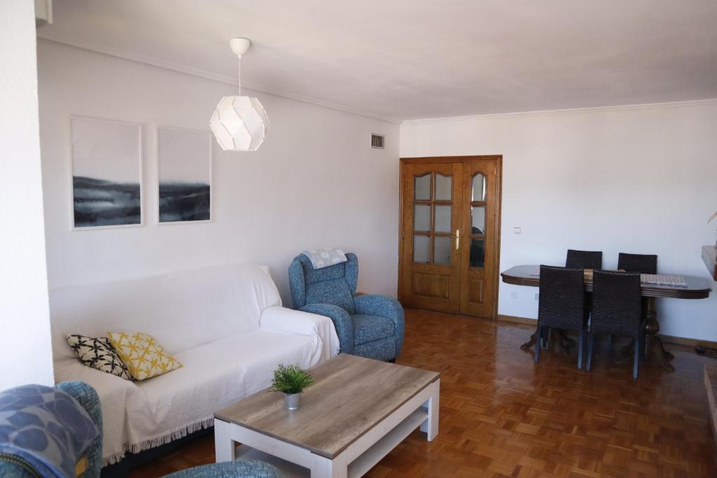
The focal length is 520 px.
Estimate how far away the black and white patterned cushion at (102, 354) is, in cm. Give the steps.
Opposite edges: (66, 337), (131, 379)
True size ≈ 41.5 cm
Size in the image = √((131 − 66)² + (379 − 337)²) = 77 px
Depth = focal length × true size ÷ size in the image = 520 × 41.5 ÷ 77 = 280.3 cm
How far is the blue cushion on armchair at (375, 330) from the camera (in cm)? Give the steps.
Opposite edges: (354, 330), (394, 330)
True size ≈ 32.8 cm
Size in the image = 394 − 354 = 40 px
Depth = focal length × true size ÷ size in the image = 520 × 32.8 ÷ 40 = 426.4 cm
